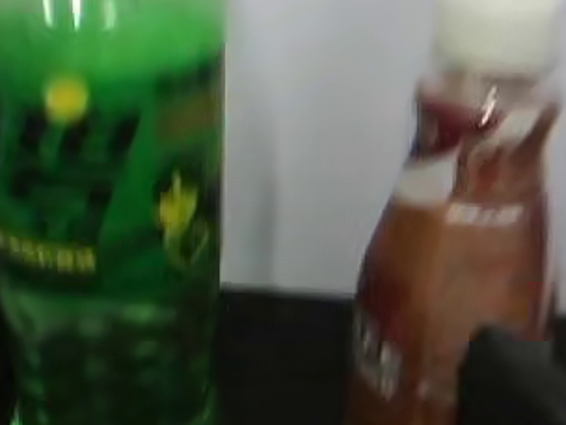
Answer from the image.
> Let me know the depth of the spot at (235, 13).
roughly 37.0 cm
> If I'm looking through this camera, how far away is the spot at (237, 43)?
roughly 37.7 cm
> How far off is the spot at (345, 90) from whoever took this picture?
roughly 38.6 cm
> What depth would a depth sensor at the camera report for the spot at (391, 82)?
roughly 38.4 cm
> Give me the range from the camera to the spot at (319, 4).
roughly 36.8 cm
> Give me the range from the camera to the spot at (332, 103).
roughly 39.0 cm
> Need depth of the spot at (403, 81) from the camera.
roughly 38.4 cm
